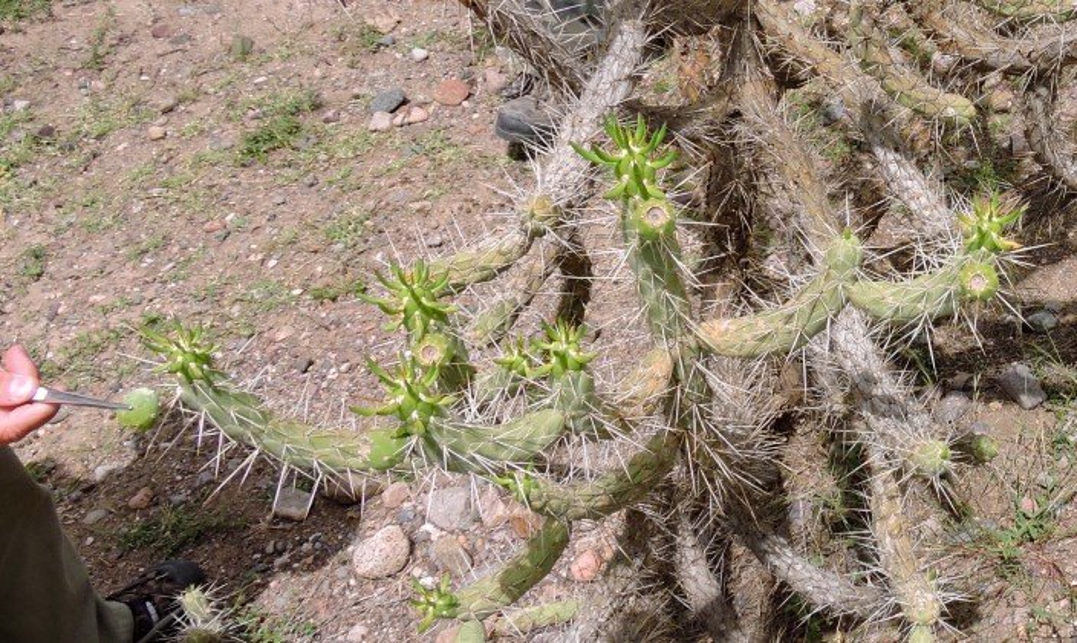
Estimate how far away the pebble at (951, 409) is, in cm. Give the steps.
Edge pixels: (963, 392), (942, 421)
Actual size ~ 10.6 cm
Size in pixels = sqrt((963 - 942)**2 + (421 - 392)**2) = 36 px
Focal length ~ 960 px
Distance from the camera = focal length * actual size / size in pixels = 960 * 10.6 / 36 = 282.7 cm
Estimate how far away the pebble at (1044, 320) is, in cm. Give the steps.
Edge pixels: (1026, 320), (1058, 320)
Actual size ~ 10.0 cm
Size in pixels = 1058 - 1026 = 32 px
Distance from the camera = focal length * actual size / size in pixels = 960 * 10.0 / 32 = 300.0 cm
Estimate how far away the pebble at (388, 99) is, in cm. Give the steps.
Edge pixels: (368, 106), (408, 99)
Actual size ~ 17.7 cm
Size in pixels = sqrt((408 - 368)**2 + (106 - 99)**2) = 41 px
Distance from the camera = focal length * actual size / size in pixels = 960 * 17.7 / 41 = 414.4 cm
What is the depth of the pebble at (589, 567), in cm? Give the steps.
Edge pixels: (570, 565), (604, 565)
Actual size ~ 9.2 cm
Size in pixels = 604 - 570 = 34 px
Distance from the camera = focal length * actual size / size in pixels = 960 * 9.2 / 34 = 259.8 cm
